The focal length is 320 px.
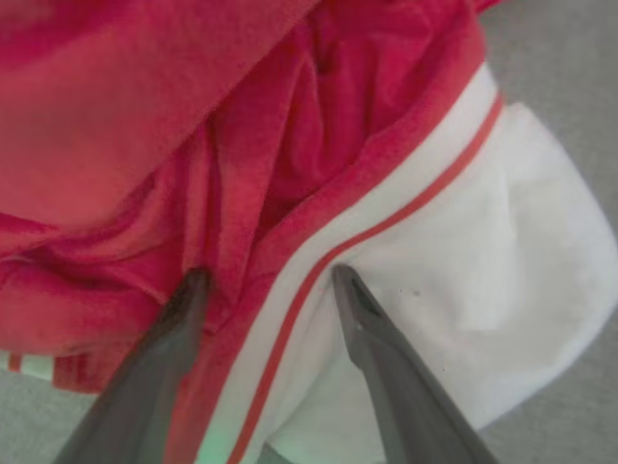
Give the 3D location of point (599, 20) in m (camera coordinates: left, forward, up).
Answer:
(-0.131, 0.143, 0.095)

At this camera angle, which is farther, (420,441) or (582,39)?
(582,39)

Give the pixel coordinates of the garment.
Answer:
[78,128]

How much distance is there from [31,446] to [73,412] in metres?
0.023

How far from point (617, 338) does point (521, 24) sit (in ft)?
0.429

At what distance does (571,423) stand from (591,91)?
0.417ft

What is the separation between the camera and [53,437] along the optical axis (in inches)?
4.28

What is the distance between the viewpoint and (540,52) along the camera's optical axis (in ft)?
0.449

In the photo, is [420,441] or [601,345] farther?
[601,345]

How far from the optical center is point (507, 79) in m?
0.133

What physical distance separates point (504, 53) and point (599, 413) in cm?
13.9

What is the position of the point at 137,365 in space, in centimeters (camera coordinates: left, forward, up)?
(3.6, 6.3, -2.8)

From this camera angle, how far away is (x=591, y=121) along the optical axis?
0.131 meters

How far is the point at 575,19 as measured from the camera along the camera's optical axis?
14.2 centimetres

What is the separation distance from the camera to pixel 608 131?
13.0cm

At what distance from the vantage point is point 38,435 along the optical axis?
10.9 centimetres

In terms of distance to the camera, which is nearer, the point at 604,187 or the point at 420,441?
the point at 420,441

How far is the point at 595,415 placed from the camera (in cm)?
11.0
